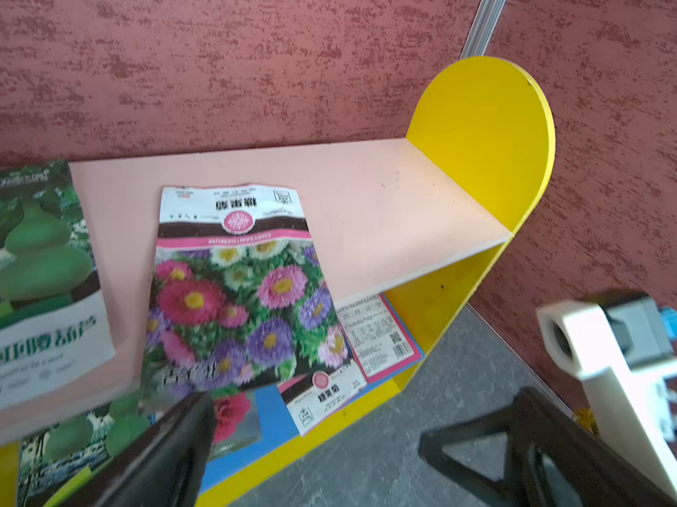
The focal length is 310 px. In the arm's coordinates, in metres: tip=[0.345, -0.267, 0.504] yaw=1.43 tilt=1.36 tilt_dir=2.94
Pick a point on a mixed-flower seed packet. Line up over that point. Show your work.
Mixed-flower seed packet: pixel (243, 328)
Where the gripper would land: (320, 485)
Gap right in the image: about -0.056 m
Gap up in the image: about 0.071 m
Image right, in the arm's axes = (cos(yaw), sin(yaw)) = (cos(1.43), sin(1.43)) = (0.140, 0.990)
Image up, in the arm's axes = (-sin(yaw), cos(yaw)) = (-0.990, 0.140)
Move = gap right * image right + gap up * image up = -0.056 * (0.140, 0.990) + 0.071 * (-0.990, 0.140) = (-0.078, -0.045) m
New position = tip + move = (0.345, -0.267) + (-0.078, -0.045) = (0.267, -0.312) m
Distance to move = sqrt((-0.078)^2 + (-0.045)^2) = 0.090 m
Lined up already (within 0.02 m)? 0.090 >= 0.02, so no
